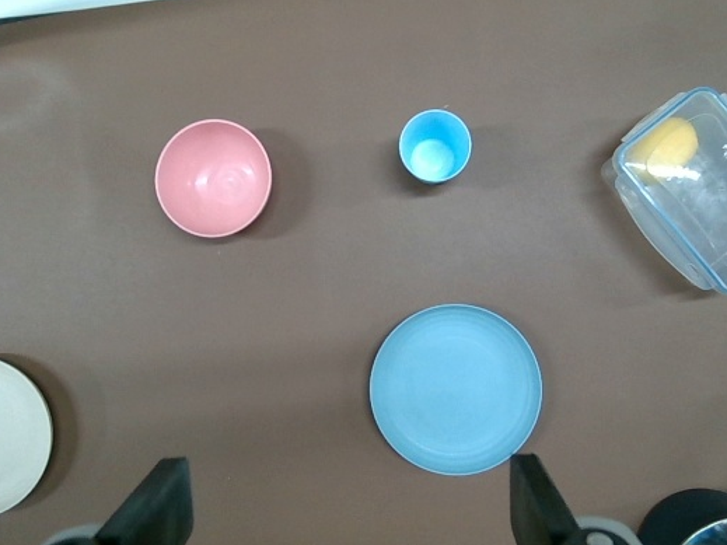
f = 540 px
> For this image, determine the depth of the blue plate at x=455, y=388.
The depth is 0.645 m.
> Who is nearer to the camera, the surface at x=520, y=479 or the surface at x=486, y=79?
That would be the surface at x=520, y=479.
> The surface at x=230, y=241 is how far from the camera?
It's about 0.675 m away.
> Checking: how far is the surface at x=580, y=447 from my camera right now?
Roughly 0.633 m.
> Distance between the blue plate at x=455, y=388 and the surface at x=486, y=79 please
Roughly 0.375 m.
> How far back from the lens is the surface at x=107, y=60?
That's 0.693 m.
